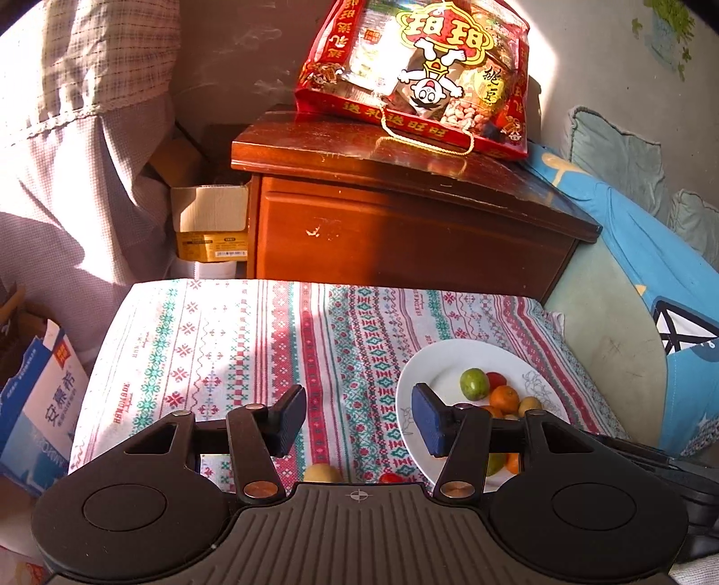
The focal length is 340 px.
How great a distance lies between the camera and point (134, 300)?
316mm

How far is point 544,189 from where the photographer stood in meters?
0.447

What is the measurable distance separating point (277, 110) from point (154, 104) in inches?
8.61

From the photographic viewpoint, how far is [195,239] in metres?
0.493

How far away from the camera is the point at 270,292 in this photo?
1.189 ft

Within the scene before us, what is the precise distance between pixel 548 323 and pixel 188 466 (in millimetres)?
508

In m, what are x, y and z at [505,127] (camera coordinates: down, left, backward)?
(-0.310, -0.245, -0.469)

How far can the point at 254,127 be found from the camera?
0.351 m

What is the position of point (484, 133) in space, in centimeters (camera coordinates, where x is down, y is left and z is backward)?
(-30.1, -20.9, -48.5)

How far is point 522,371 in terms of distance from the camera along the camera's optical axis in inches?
14.07

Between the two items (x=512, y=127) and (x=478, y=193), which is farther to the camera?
(x=512, y=127)

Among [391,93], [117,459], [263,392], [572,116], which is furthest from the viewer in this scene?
[572,116]

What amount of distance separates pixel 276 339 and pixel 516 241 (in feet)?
1.063

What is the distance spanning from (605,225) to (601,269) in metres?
0.065

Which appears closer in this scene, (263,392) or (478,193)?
(263,392)

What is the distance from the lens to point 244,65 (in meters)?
0.537

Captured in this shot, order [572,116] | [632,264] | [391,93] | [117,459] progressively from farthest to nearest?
1. [572,116]
2. [391,93]
3. [632,264]
4. [117,459]

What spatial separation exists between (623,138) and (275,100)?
850 millimetres

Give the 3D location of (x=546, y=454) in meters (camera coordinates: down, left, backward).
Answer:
(0.034, -0.044, -0.066)

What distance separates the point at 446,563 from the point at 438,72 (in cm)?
55.8

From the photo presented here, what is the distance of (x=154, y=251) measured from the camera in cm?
46.8

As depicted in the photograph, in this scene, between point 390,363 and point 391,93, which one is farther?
point 391,93

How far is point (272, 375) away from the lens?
0.300 meters
